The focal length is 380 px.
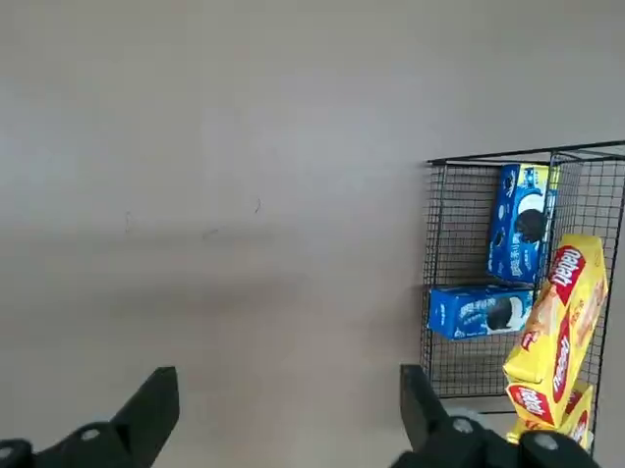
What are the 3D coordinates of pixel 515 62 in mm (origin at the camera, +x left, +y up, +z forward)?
(-312, 265, 580)

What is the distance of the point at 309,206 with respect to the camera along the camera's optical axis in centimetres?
58.7

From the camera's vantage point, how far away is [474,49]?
1.880 feet

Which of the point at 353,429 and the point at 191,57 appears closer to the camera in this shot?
the point at 191,57

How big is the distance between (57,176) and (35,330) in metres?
0.240

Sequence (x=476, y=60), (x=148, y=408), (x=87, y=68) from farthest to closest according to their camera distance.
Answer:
(x=476, y=60) → (x=87, y=68) → (x=148, y=408)

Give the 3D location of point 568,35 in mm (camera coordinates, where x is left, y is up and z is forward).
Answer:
(-393, 305, 580)

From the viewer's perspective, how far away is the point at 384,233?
60.1 cm

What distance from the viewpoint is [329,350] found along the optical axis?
62.0cm

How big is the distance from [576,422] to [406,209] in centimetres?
34.2

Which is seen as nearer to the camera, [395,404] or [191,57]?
[191,57]

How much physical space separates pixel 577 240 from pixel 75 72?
0.688 m

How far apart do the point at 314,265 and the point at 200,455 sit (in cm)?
37.2

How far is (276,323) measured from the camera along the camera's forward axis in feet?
1.992

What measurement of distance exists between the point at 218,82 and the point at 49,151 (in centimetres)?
26.5

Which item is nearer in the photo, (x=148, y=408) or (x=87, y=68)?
(x=148, y=408)

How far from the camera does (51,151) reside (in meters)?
0.549

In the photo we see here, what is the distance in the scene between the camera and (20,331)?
1.899 ft

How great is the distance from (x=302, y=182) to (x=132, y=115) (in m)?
0.266

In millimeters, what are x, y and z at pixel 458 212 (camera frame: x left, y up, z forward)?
(-232, 34, 603)

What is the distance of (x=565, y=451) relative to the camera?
0.085m

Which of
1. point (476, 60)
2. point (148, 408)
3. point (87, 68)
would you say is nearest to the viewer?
point (148, 408)

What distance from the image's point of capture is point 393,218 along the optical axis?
599 millimetres
